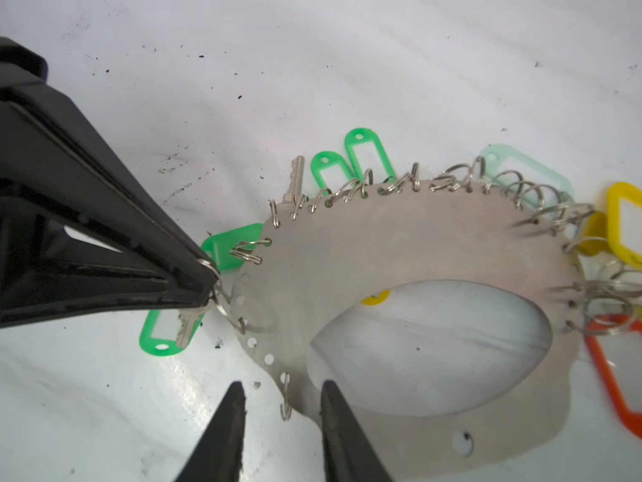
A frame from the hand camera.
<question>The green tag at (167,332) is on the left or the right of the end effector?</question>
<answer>Hmm, left.</answer>
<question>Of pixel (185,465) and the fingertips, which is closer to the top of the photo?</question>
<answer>The fingertips are closer to the top edge than pixel (185,465).</answer>
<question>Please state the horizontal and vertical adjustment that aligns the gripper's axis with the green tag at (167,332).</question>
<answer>The gripper should go 2.5 in left and 1.3 in down.</answer>
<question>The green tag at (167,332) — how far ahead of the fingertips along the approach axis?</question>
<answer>Estimated 2.5 in.</answer>
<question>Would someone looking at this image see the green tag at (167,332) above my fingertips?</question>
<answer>Yes.</answer>
